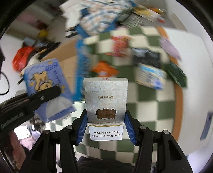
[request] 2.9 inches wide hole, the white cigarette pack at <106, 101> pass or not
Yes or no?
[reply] Yes
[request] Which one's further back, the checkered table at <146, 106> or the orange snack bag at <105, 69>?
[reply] The orange snack bag is the farther one.
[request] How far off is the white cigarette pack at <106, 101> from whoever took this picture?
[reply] It's about 10.1 centimeters away.
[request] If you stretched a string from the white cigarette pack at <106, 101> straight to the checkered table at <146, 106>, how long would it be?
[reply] I'd say 15.8 centimeters.
